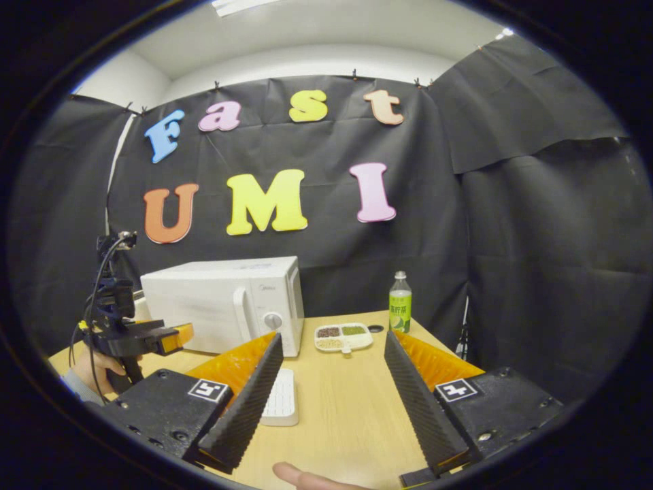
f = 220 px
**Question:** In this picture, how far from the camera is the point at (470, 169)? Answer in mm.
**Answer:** About 723 millimetres

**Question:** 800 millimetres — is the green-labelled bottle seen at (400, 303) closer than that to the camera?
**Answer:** Yes

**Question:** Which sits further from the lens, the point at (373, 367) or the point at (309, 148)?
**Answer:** The point at (309, 148)

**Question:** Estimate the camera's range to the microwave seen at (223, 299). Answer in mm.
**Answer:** About 439 millimetres

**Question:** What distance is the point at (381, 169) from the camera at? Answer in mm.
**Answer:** About 854 millimetres

